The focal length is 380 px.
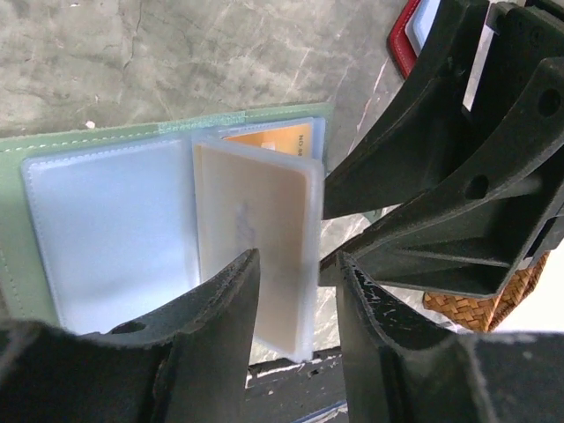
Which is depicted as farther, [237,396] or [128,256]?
[128,256]

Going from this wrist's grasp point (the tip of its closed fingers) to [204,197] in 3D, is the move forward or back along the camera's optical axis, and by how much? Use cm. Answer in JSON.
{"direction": "forward", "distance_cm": 2.0}

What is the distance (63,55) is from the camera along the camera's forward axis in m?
0.125

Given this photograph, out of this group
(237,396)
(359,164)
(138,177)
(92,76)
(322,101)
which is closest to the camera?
(237,396)

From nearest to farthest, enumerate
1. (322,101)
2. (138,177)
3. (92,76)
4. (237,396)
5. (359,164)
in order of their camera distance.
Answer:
(237,396)
(92,76)
(138,177)
(359,164)
(322,101)

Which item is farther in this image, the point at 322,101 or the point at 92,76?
the point at 322,101

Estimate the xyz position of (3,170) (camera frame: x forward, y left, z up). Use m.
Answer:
(0.125, 0.087, 0.013)

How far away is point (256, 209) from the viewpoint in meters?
0.152

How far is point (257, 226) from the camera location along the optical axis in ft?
0.507

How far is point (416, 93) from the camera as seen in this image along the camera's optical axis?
0.158 m

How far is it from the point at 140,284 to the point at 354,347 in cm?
12.0

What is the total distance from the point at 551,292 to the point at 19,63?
84.1cm

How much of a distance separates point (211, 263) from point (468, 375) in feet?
0.517

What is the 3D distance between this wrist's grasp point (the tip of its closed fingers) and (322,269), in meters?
0.021

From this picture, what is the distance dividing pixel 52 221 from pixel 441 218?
0.139 metres

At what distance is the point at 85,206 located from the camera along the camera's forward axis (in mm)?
144

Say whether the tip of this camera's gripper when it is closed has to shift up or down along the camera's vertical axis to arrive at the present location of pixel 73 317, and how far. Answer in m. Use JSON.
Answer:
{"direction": "down", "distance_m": 0.024}

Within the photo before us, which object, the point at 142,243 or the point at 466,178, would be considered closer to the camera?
the point at 466,178

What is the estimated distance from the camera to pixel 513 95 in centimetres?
13.6

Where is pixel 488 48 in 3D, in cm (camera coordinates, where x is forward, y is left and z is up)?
(14.7, -8.4, 6.6)

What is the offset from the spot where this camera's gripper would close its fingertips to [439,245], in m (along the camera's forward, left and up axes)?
(0.004, -0.059, 0.004)

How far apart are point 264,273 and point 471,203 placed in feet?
0.278

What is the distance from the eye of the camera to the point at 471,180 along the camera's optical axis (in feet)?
0.414

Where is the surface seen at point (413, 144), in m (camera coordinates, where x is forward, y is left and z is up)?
(0.172, -0.061, 0.031)

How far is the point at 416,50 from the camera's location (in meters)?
0.241

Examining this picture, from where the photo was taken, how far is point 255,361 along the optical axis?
25.5 centimetres
